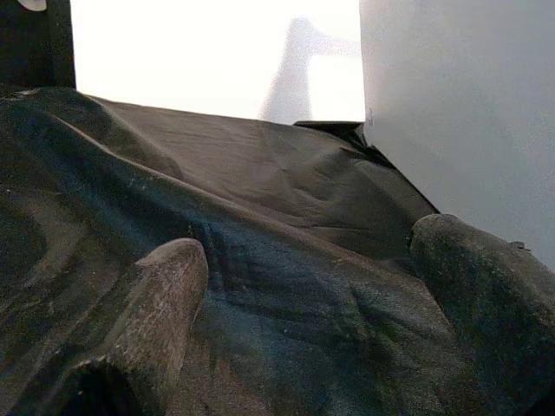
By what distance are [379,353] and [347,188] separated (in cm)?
22.1

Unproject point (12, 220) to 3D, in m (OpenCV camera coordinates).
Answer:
(-0.143, 0.007, 0.183)

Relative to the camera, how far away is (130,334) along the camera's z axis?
0.201 ft

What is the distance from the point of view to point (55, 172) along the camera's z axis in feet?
0.779

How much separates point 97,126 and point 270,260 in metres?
0.288

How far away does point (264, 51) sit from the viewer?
0.591m

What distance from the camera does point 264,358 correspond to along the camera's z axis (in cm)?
14.1

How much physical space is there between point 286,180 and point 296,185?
12mm

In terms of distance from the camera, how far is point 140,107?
490 mm

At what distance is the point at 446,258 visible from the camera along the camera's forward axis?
0.281 feet

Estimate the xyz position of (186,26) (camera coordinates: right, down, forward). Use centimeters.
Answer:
(-15.4, -28.7, 55.2)

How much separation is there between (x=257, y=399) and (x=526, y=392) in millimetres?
91

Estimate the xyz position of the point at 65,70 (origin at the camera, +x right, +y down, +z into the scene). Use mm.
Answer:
(-339, -213, 541)

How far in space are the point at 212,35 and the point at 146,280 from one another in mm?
580

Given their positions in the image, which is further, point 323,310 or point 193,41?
point 193,41

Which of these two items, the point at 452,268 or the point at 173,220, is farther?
the point at 173,220

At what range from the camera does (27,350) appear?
12.1cm

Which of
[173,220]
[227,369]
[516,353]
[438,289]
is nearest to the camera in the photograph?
[516,353]

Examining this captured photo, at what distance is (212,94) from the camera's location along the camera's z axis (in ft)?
1.964

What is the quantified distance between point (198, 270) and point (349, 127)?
53.7 centimetres

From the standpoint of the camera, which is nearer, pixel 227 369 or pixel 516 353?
pixel 516 353

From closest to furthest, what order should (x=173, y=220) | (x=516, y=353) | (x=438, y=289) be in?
(x=516, y=353) < (x=438, y=289) < (x=173, y=220)

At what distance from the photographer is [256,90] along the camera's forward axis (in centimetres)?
61.2
